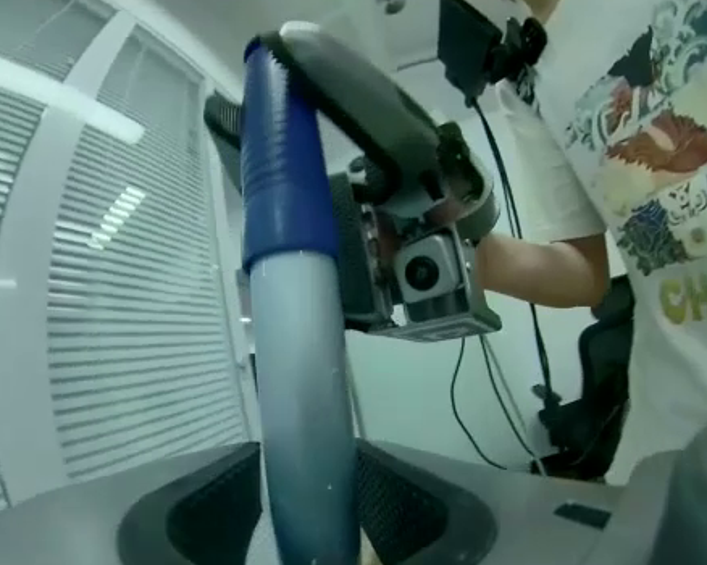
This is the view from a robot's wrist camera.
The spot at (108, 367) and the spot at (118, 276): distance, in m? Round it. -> 0.17
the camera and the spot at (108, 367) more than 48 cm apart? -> No
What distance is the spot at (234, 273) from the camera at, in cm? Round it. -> 66
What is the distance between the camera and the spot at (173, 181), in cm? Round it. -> 53
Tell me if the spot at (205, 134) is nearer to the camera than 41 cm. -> No
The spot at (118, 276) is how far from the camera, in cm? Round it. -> 32
